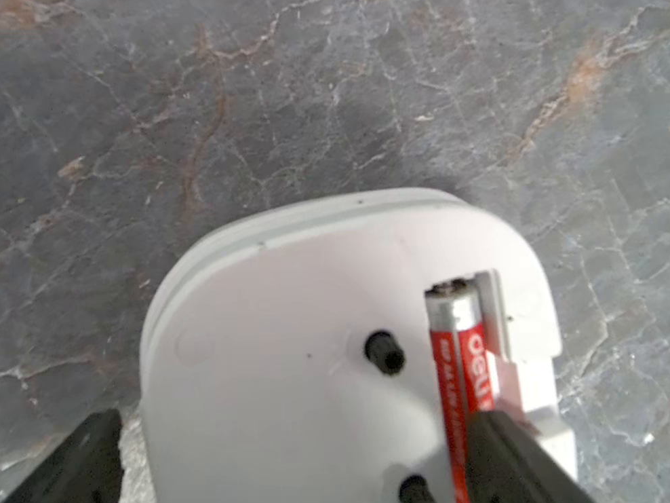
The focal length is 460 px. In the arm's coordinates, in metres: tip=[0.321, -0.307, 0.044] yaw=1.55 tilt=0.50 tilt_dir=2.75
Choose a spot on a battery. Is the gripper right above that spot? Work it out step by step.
Battery: pixel (457, 375)
Where the gripper would land: (286, 442)
Error right in the picture: about 0.034 m
Error up in the picture: about 0.014 m
Picture right, in the arm's axes = (cos(yaw), sin(yaw)) = (cos(1.55), sin(1.55)) = (0.021, 1.000)
Picture up, in the arm's axes = (-sin(yaw), cos(yaw)) = (-1.000, 0.021)
Move = error right * picture right + error up * picture up = 0.034 * (0.021, 1.000) + 0.014 * (-1.000, 0.021) = (-0.013, 0.034) m
Target = tip + move = (0.321, -0.307) + (-0.013, 0.034) = (0.308, -0.273) m
Distance to move = sqrt((-0.013)^2 + 0.034^2) = 0.036 m
Lined up (within 0.02 m)? 0.036 >= 0.02, so no
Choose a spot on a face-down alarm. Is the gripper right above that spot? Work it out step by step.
Face-down alarm: pixel (278, 353)
Where the gripper would land: (286, 442)
Error right in the picture: about -0.002 m
Error up in the picture: about 0.020 m
Picture right, in the arm's axes = (cos(yaw), sin(yaw)) = (cos(1.55), sin(1.55)) = (0.021, 1.000)
Picture up, in the arm's axes = (-sin(yaw), cos(yaw)) = (-1.000, 0.021)
Move = error right * picture right + error up * picture up = -0.002 * (0.021, 1.000) + 0.020 * (-1.000, 0.021) = (-0.020, -0.002) m
Target = tip + move = (0.321, -0.307) + (-0.020, -0.002) = (0.301, -0.309) m
Distance to move = sqrt((-0.020)^2 + (-0.002)^2) = 0.02010 m
Lined up (within 0.02 m)? 0.02010 >= 0.02, so no
